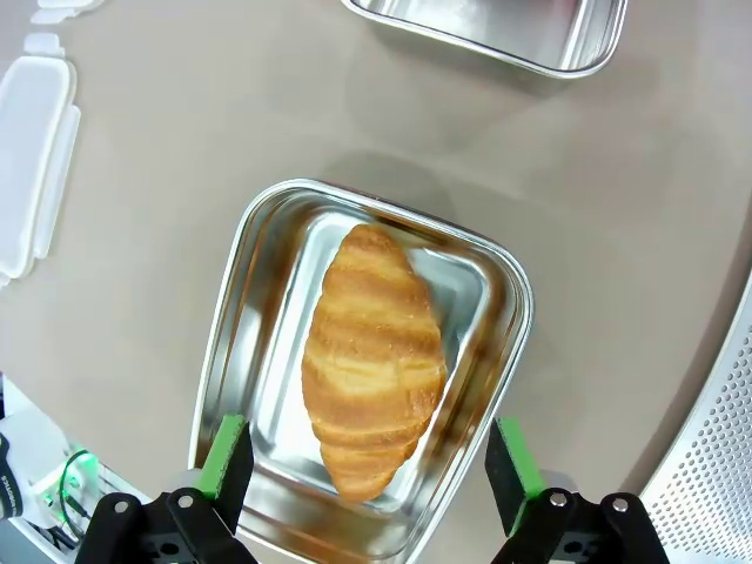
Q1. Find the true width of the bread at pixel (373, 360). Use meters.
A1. 0.067 m

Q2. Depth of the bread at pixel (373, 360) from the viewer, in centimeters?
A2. 18.3 cm

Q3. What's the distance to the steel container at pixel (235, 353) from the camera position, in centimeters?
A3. 20.4 cm

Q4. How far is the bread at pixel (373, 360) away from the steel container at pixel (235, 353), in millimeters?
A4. 72 mm

